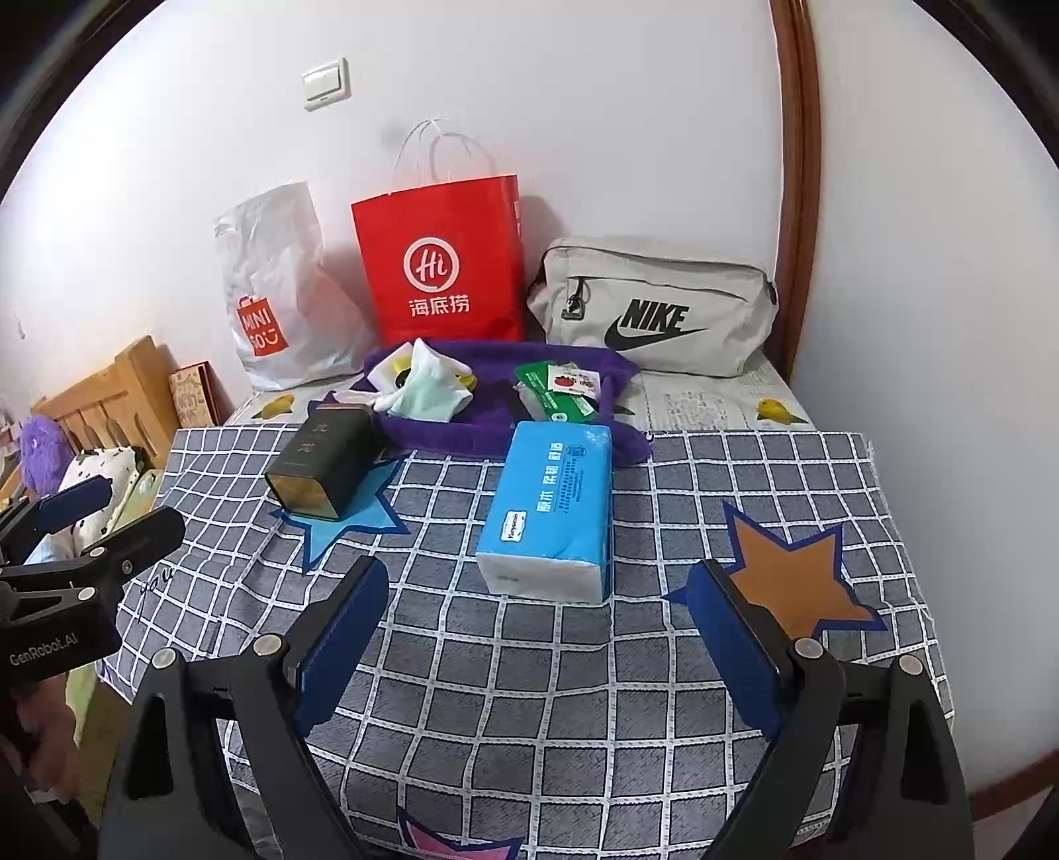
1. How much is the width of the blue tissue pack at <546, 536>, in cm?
About 9.0 centimeters, judging by the image.
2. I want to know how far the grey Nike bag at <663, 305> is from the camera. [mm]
Close to 514 millimeters.
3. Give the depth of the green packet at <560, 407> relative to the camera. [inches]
Looks like 18.0 inches.
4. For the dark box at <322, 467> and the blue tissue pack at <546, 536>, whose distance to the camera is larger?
Probably the dark box.
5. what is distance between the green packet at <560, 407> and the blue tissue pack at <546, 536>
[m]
It's about 0.209 meters.
